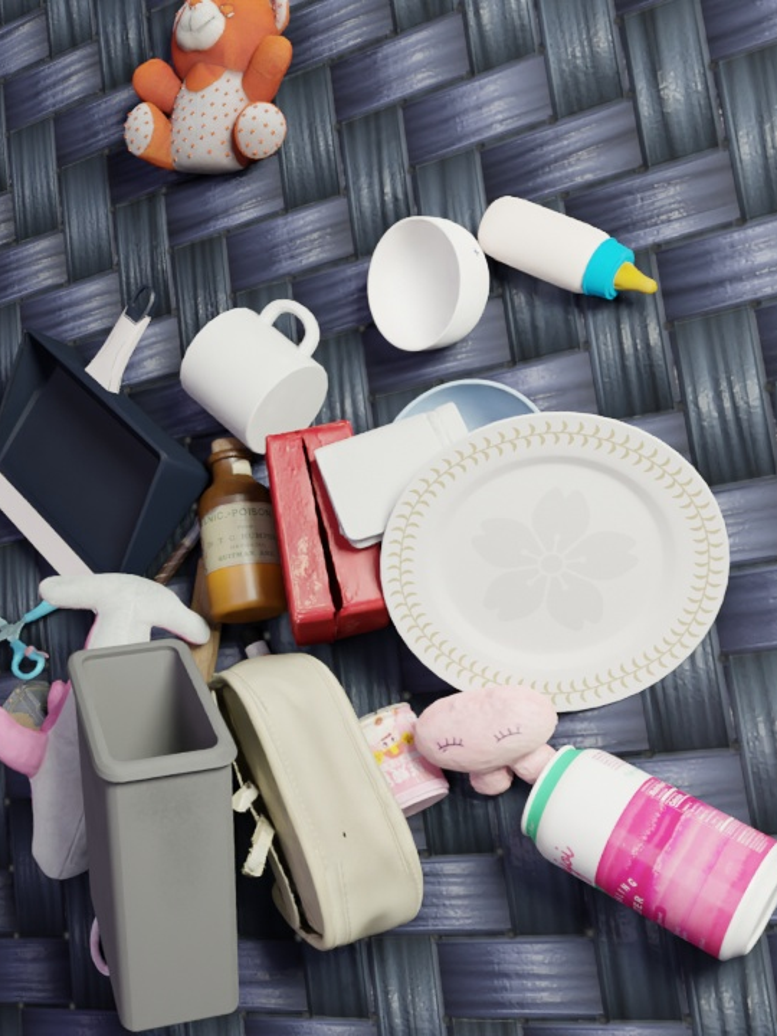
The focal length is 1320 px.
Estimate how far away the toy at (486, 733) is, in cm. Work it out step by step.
Opposite edges: (414, 729), (555, 729)
Actual span ≈ 10.5 cm
Span in pixels = 555 - 414 = 141 px
Depth = focal length × actual span / span in pixels = 1320 × 10.5 / 141 = 98.3 cm
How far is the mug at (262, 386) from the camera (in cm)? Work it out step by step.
Opposite edges: (262, 308), (262, 453)
Actual span ≈ 12.4 cm
Span in pixels = 453 - 308 = 145 px
Depth = focal length × actual span / span in pixels = 1320 × 12.4 / 145 = 112.9 cm
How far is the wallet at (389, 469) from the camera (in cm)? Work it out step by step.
Opposite edges: (323, 482), (469, 431)
Actual span ≈ 11.5 cm
Span in pixels = √((469 - 323)² + (482 - 431)²) = 155 px
Depth = focal length × actual span / span in pixels = 1320 × 11.5 / 155 = 97.9 cm
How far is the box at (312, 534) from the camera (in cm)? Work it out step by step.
Opposite edges: (310, 426), (342, 638)
Actual span ≈ 17.0 cm
Span in pixels = √((342 - 310)² + (638 - 426)²) = 214 px
Depth = focal length × actual span / span in pixels = 1320 × 17.0 / 214 = 104.9 cm
